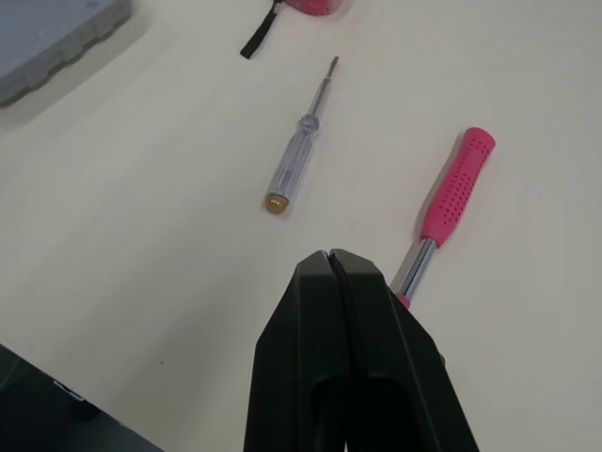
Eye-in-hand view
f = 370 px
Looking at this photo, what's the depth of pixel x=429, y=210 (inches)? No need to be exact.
Around 9 inches.
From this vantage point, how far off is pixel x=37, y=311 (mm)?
Around 175 millimetres.
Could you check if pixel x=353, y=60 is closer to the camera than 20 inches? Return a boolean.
True
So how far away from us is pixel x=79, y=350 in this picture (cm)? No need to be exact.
Around 17 centimetres.
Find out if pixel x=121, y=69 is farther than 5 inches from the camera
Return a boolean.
True
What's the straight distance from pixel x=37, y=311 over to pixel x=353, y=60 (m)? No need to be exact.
Around 0.25 metres.
